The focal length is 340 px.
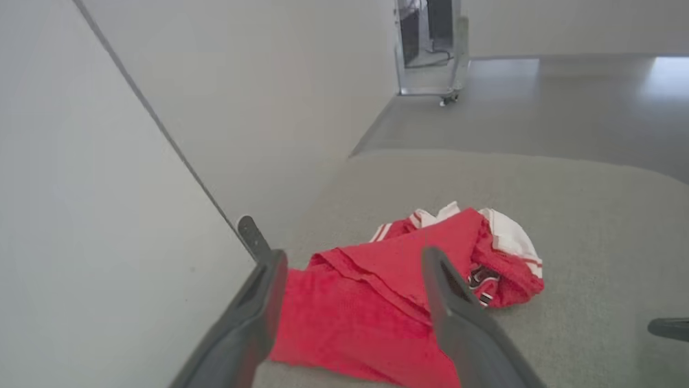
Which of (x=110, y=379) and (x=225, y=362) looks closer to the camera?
(x=225, y=362)

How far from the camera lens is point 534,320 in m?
0.323

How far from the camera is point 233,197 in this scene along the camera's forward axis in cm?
56.8

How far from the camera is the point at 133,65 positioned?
41.3 cm

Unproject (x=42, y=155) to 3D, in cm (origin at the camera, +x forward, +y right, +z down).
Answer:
(35.3, -31.6, -4.0)

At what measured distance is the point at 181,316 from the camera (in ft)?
1.680

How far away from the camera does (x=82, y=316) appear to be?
1.317 feet

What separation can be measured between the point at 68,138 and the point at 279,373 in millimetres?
338

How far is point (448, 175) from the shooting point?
21.70 inches

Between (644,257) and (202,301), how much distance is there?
60.1 centimetres

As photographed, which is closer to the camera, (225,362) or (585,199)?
(225,362)

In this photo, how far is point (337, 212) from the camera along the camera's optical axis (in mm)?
538

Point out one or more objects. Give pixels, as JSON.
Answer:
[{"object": "wheeled rack", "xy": [430, 33]}]

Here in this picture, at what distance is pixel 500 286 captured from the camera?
1.077ft

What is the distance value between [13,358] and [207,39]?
0.447m

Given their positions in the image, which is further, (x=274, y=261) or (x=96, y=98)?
(x=96, y=98)

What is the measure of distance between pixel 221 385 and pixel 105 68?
0.449 m

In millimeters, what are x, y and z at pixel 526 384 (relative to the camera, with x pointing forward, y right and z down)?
(59, 33, 35)
